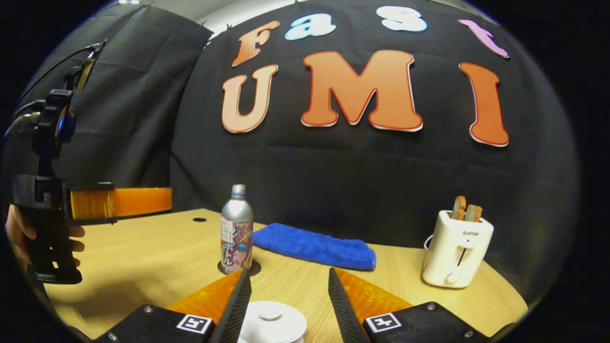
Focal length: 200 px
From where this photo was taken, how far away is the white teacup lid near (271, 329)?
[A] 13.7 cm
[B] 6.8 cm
A
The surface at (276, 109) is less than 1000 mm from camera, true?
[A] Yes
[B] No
A
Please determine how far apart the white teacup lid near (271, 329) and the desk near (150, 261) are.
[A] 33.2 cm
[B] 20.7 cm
A
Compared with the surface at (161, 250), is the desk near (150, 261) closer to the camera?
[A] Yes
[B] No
A
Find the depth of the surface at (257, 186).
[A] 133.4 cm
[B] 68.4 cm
B
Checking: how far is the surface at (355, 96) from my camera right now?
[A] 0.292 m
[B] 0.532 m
B
